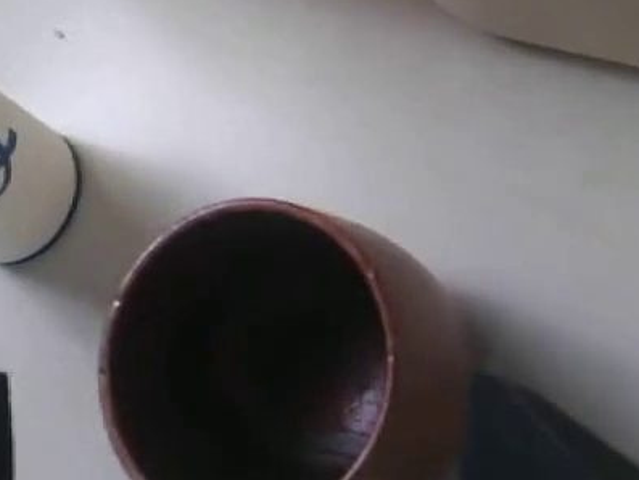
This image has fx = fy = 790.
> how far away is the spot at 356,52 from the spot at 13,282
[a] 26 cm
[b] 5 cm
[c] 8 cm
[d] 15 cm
d
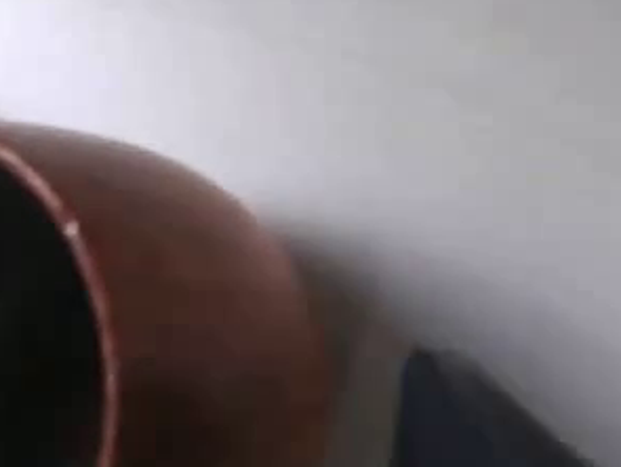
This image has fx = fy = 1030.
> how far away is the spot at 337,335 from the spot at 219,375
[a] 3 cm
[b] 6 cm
b
